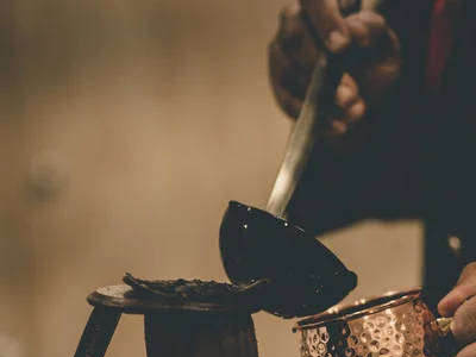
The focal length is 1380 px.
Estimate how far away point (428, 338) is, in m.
0.79
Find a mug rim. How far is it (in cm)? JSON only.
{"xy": [359, 307], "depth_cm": 78.0}
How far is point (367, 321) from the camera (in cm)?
77.5
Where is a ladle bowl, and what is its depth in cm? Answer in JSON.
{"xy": [282, 262], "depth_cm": 80.5}
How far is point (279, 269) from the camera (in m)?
0.81
